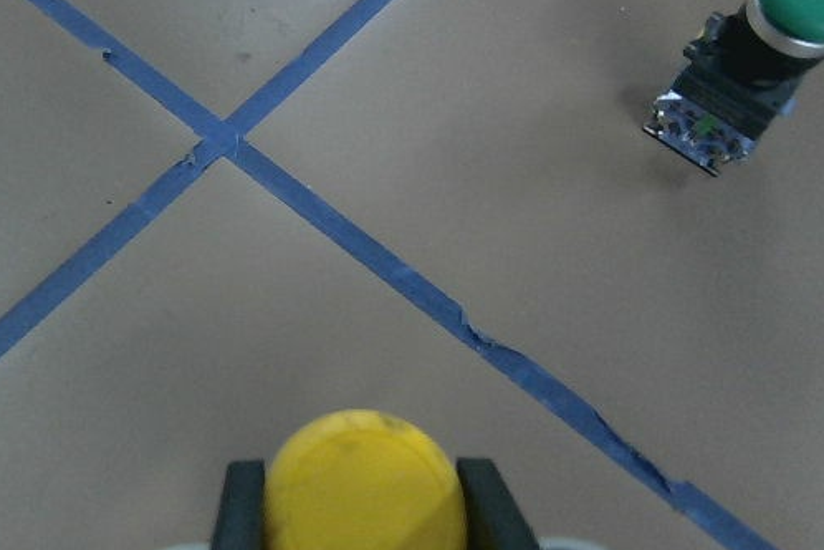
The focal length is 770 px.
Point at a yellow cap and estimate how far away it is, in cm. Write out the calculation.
Location: (363, 492)
Endpoints: (267, 519), (464, 519)
Apparent span = 464 - 267 = 197 px
Actual span ≈ 3.4 cm
Distance = focal length * actual span / apparent span = 770 * 3.4 / 197 = 13.3 cm
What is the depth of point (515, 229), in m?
0.270
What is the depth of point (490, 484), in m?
0.136
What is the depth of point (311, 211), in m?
0.270
